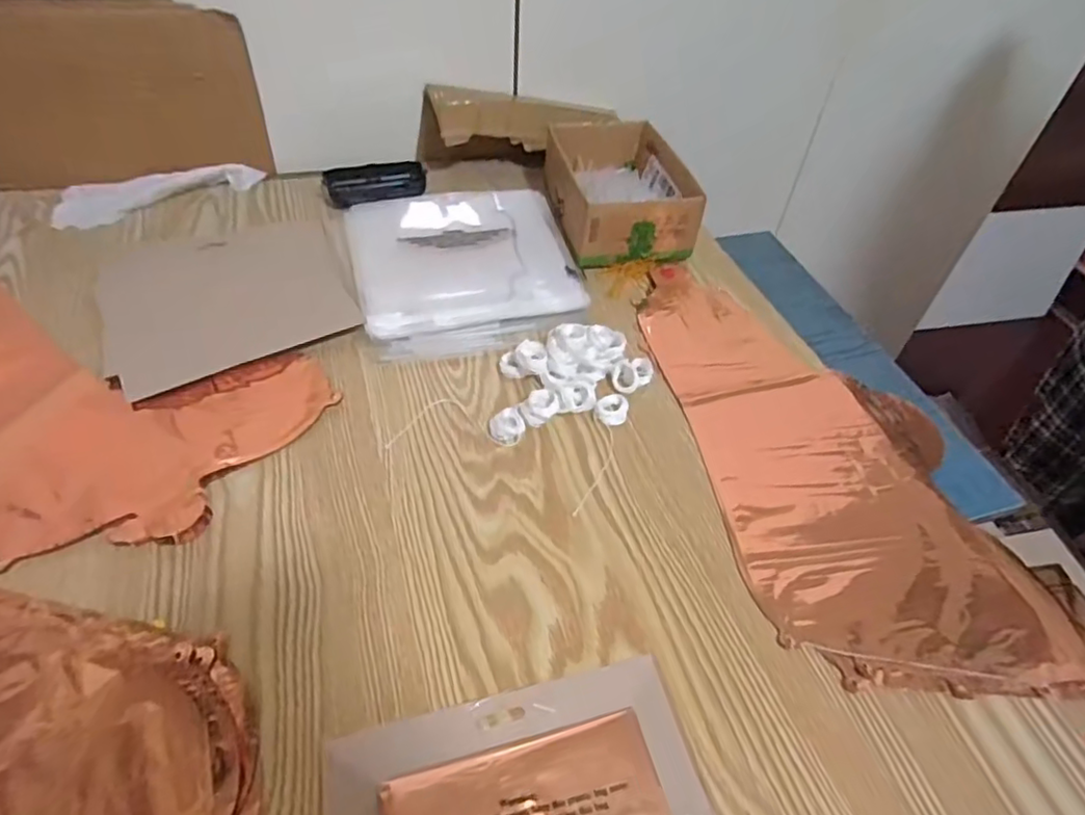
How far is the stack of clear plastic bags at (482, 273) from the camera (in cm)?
65.6
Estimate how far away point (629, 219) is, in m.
0.672
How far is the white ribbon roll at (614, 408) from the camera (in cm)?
51.8
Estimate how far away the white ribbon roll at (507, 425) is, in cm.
50.5
